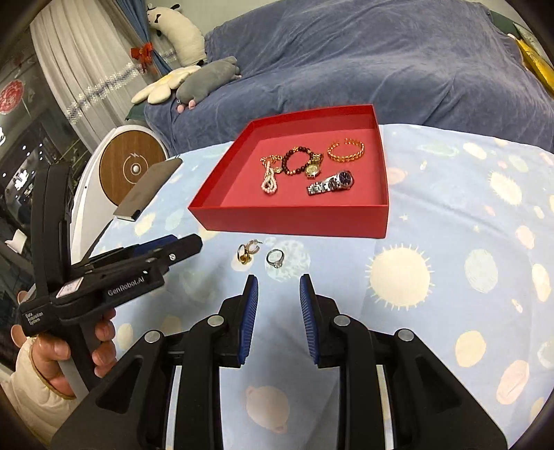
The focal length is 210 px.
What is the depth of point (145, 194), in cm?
44.7
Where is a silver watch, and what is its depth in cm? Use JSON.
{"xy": [341, 181], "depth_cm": 25.5}
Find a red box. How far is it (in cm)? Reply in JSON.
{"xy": [318, 130], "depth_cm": 36.8}
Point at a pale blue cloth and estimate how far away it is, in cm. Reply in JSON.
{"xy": [441, 174], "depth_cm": 21.7}
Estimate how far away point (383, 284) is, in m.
0.17
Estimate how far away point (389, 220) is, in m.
0.21
